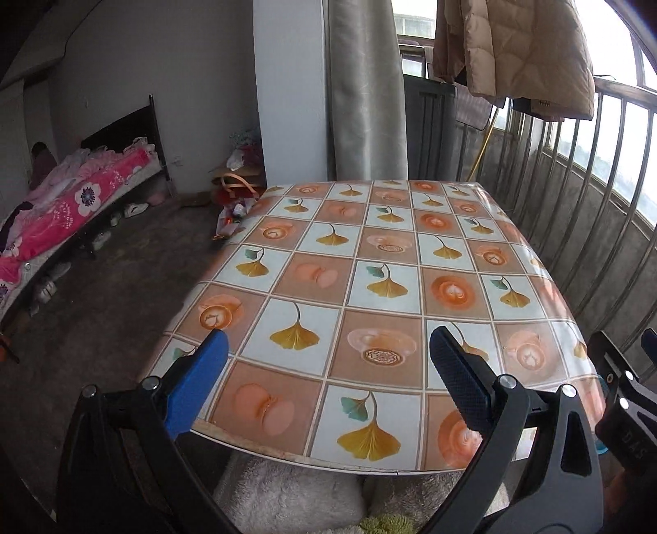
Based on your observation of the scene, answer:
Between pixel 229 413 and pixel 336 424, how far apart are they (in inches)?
3.97

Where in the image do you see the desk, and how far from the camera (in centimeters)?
[369,263], 37.3 centimeters

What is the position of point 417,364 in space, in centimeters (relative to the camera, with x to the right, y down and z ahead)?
(9.2, 10.8, 23.6)

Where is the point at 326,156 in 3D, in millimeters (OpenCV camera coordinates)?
(-12, -435, 992)

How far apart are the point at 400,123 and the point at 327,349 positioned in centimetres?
90.2

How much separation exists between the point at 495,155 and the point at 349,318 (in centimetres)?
172.9

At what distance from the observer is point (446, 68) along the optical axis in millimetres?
716

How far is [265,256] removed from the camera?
38.7 cm

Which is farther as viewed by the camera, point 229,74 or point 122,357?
point 229,74

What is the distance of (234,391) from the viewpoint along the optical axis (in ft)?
0.698

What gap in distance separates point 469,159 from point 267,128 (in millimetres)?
1288

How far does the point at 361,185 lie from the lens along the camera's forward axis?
0.620m

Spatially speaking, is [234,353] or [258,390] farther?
[234,353]

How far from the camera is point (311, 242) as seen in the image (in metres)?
0.420

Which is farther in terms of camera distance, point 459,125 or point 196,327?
point 459,125

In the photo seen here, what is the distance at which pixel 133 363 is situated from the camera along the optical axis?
0.716 metres

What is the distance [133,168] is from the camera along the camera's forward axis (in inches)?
58.30

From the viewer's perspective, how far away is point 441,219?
0.480m

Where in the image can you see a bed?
(61, 214)
